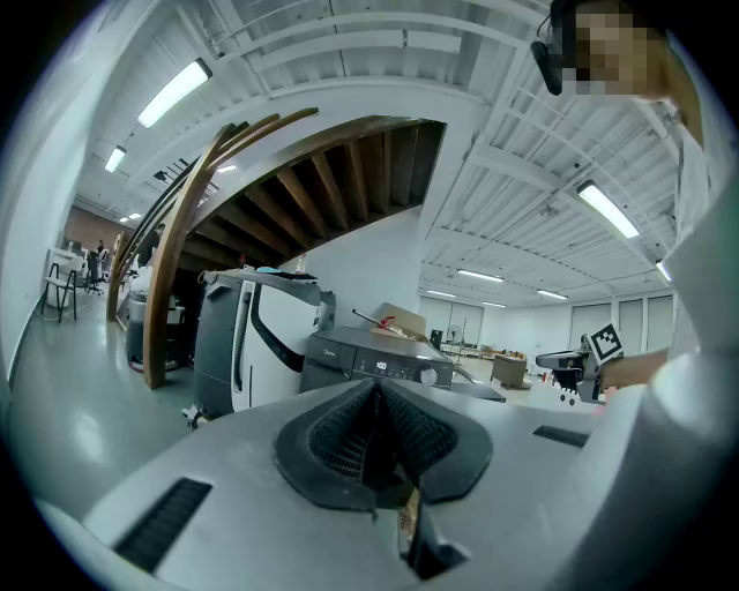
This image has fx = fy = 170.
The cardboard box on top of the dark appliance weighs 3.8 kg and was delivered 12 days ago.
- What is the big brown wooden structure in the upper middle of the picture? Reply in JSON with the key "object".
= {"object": "staircase"}
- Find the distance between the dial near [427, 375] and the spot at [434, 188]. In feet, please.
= 5.9
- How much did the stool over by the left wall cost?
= I can't tell its price from the photo.
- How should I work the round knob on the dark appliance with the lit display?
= Grip it lightly around its rim and turn it gently, without pulling or forcing it.
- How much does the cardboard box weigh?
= 3.8 kg
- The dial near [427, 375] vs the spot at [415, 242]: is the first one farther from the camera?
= no
